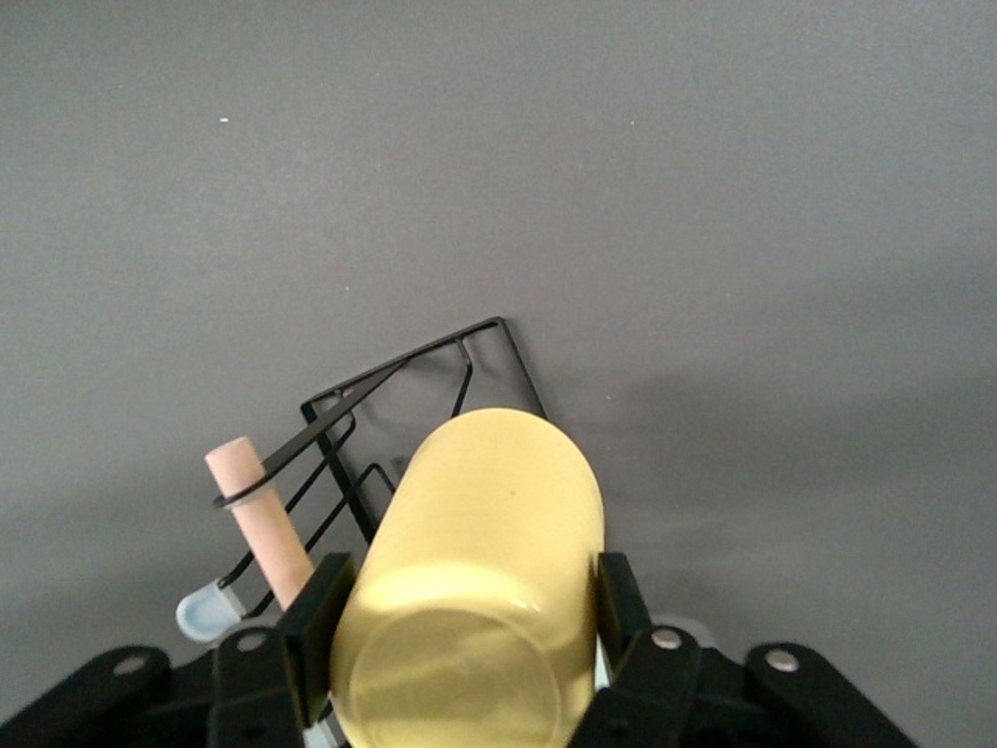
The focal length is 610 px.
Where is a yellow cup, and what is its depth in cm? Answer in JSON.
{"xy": [465, 639], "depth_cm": 12.1}
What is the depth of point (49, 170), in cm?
35.0
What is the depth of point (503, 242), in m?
0.332
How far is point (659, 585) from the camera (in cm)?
36.9
